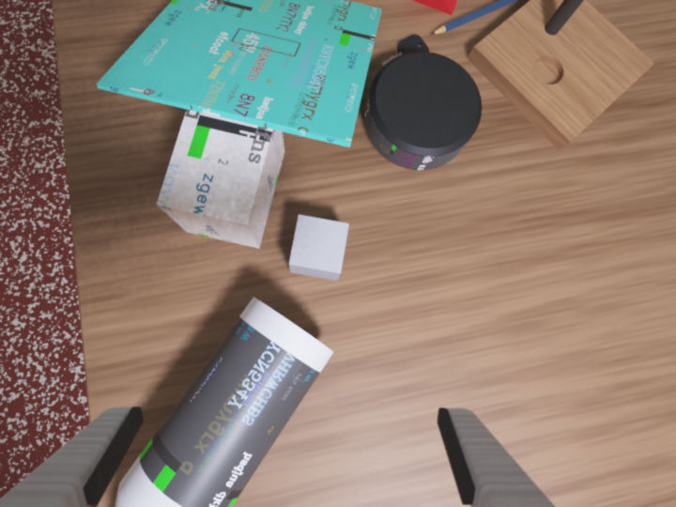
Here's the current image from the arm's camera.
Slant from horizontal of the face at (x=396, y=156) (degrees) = 90
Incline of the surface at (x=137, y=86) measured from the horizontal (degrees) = 24
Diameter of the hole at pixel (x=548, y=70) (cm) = 2.6
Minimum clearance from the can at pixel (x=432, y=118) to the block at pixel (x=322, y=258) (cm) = 6.9
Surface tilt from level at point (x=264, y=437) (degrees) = 50
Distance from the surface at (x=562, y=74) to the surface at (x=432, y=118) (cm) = 12.9
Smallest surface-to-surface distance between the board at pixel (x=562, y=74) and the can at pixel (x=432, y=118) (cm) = 3.2
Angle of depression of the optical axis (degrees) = 78
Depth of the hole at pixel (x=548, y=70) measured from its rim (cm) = 0.7
